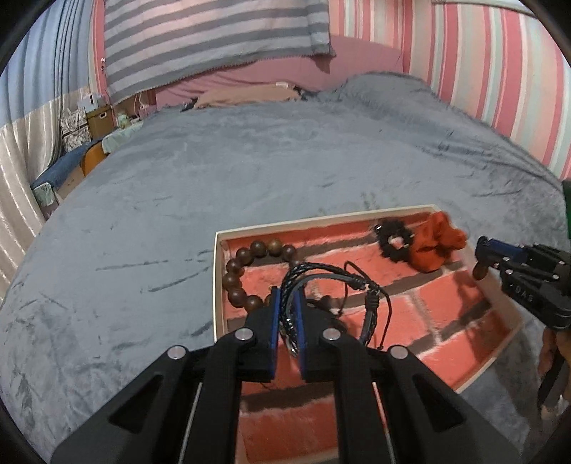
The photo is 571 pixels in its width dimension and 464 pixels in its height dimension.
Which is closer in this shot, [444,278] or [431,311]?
[431,311]

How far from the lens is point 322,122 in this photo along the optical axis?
0.748m

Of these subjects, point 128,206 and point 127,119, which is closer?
point 128,206

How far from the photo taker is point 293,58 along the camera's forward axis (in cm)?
122.7

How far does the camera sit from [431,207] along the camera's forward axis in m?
0.303

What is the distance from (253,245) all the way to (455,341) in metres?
0.266

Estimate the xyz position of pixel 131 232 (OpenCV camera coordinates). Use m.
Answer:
(-0.259, -0.003, 0.301)

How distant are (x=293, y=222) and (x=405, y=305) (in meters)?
0.166

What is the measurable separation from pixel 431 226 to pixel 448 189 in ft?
0.947

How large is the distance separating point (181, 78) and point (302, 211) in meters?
1.566

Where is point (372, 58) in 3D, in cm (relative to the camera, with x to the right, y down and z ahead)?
(69.9, -142.1, 124.5)

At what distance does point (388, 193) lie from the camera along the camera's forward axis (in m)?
0.382

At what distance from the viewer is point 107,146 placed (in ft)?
3.806

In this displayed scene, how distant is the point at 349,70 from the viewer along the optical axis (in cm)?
130.5

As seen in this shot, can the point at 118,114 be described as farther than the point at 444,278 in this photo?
Yes

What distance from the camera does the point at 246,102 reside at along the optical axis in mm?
1112

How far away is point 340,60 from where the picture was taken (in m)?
1.258

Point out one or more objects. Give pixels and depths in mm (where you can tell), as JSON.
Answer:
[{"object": "wooden bead bracelet", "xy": [239, 271]}, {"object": "black cord bracelet", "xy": [332, 282]}, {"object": "small black scrunchie", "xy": [393, 241], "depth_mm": 279}]
